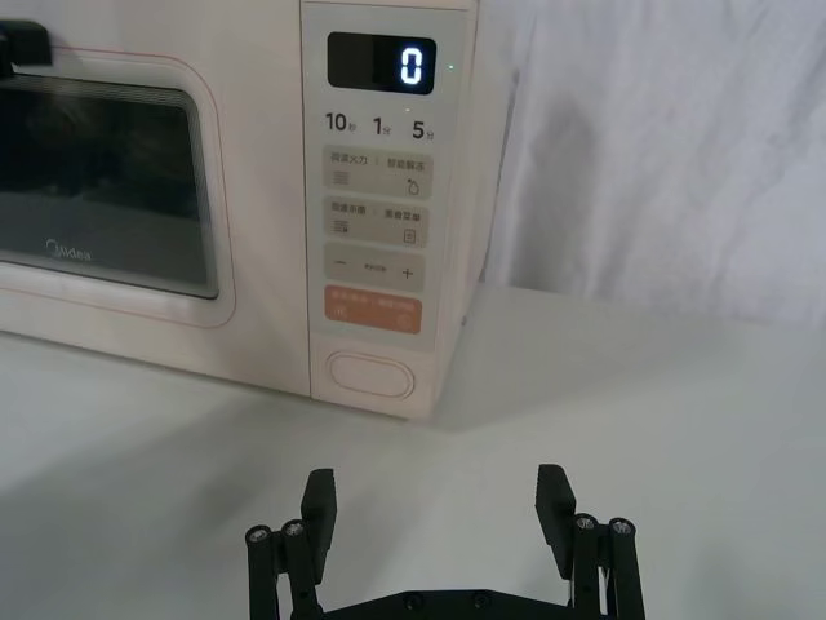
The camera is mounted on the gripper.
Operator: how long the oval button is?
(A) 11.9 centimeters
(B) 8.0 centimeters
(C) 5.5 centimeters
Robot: C
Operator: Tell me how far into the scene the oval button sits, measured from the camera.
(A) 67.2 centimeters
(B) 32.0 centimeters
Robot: B
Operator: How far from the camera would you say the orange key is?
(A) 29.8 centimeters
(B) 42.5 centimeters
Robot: A
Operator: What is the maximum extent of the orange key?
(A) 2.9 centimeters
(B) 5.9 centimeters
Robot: B
